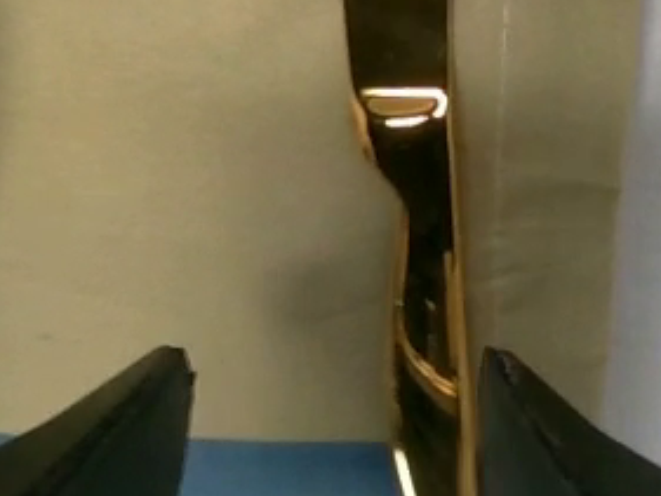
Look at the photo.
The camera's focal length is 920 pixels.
<question>Between pixel (535, 480) and pixel (659, 3), what's closest to the camera?</question>
<answer>Pixel (535, 480).</answer>
<question>What is the distance between the camera and pixel (434, 433)? Round it.</question>
<answer>19 cm.</answer>
<question>Depth reading at pixel (137, 309)? Round it.</question>
<answer>19 cm.</answer>
